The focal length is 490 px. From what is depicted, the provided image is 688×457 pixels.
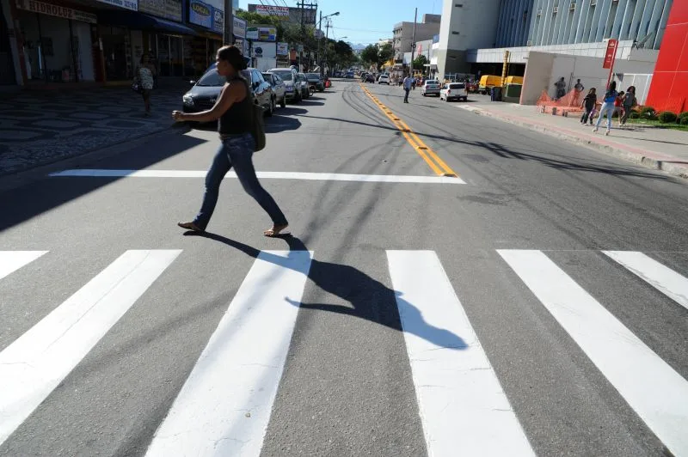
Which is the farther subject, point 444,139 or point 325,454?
point 444,139

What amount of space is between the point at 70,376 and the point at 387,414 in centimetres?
185

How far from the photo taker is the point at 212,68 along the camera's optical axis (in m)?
16.6

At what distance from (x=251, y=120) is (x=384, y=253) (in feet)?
6.35

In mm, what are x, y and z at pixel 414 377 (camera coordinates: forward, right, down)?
(2949, 425, 904)

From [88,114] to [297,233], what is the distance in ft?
41.7

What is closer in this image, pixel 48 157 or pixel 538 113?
pixel 48 157

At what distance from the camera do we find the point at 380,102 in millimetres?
31031

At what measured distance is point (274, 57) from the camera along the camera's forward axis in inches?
2255

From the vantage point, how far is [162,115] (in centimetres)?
1596

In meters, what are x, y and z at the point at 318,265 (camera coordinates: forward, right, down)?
(4.61, -0.24, 0.35)

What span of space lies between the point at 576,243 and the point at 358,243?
2514mm

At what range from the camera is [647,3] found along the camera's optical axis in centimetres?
3634

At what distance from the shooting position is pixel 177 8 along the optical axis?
30.2 meters

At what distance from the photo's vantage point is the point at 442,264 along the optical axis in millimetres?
4758

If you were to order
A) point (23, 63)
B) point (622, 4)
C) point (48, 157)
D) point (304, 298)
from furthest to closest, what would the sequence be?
point (622, 4), point (23, 63), point (48, 157), point (304, 298)

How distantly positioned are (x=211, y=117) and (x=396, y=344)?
293 centimetres

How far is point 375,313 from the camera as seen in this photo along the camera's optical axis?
3721 millimetres

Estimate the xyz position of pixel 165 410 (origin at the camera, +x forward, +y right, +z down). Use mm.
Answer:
(2602, -954, 972)

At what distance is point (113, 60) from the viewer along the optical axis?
2795cm

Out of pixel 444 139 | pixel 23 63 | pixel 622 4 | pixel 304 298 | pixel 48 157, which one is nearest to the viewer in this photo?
pixel 304 298

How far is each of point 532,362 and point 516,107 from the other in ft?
100.0

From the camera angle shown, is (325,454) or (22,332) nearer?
(325,454)
